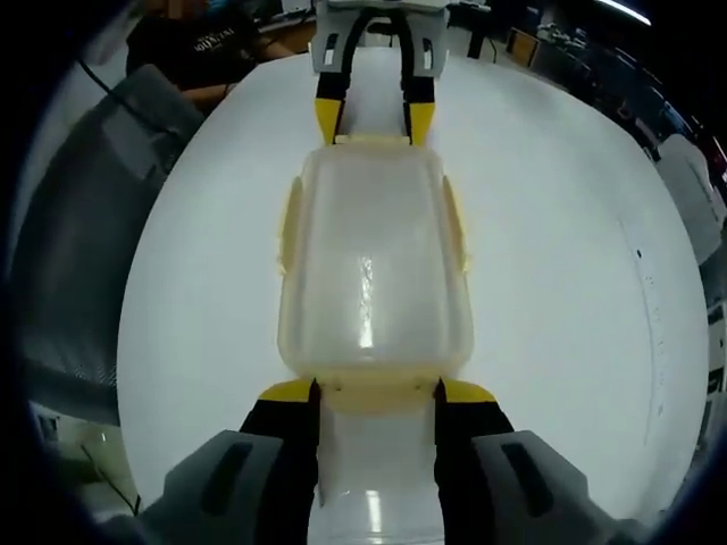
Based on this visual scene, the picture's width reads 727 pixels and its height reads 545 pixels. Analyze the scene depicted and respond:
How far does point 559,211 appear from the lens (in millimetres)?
174

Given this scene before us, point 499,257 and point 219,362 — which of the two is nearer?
point 219,362

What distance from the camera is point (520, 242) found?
161 millimetres

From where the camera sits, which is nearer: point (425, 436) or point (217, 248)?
point (425, 436)

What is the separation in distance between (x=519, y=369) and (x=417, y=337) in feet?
0.251

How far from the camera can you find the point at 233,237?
16.3 cm

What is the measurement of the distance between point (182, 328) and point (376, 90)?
33.7 cm

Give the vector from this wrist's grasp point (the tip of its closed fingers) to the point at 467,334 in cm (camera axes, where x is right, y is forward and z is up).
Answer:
(4.4, 0.3, 2.1)

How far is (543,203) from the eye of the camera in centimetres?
17.6

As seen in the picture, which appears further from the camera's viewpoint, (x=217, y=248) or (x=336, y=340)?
(x=217, y=248)

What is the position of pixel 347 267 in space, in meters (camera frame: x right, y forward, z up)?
(-0.015, 0.142, 0.005)

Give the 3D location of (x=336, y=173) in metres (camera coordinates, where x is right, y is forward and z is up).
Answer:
(-0.028, 0.170, 0.078)

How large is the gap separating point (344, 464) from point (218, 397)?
92mm

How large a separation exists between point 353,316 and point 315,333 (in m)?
0.024

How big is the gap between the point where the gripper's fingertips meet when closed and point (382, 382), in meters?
0.013

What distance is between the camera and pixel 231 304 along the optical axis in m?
0.144

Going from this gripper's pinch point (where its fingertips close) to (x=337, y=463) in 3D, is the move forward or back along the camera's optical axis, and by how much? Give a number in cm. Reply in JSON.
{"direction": "back", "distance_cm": 1.9}

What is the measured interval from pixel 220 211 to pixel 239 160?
67 mm

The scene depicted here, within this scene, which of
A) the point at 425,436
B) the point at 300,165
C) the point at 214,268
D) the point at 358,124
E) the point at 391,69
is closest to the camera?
the point at 425,436

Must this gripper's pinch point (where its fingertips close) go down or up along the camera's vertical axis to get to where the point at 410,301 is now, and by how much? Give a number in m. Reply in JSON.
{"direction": "up", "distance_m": 0.041}

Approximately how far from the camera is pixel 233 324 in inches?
5.47

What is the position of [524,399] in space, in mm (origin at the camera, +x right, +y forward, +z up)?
(99, 119, -81)

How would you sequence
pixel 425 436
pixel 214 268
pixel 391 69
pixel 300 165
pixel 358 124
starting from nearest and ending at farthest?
pixel 425 436
pixel 214 268
pixel 300 165
pixel 358 124
pixel 391 69

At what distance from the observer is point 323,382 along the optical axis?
11.7 cm

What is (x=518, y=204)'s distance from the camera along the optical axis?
0.174 m

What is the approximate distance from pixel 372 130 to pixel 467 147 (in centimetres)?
9.6

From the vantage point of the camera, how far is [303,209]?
159 millimetres
